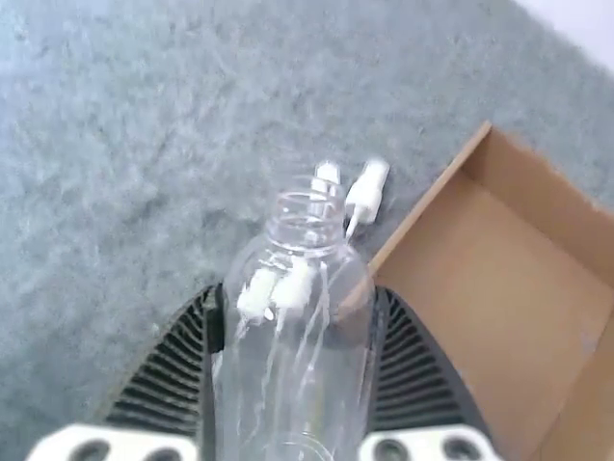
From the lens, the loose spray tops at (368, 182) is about 320 mm away.
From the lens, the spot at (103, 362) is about 258 mm away.
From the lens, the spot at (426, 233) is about 334 mm away.
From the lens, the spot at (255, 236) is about 301 mm away.
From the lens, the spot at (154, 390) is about 89 mm away.
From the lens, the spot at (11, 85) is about 321 mm away.
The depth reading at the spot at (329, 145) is 342 mm.
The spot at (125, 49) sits 350 mm from the camera.
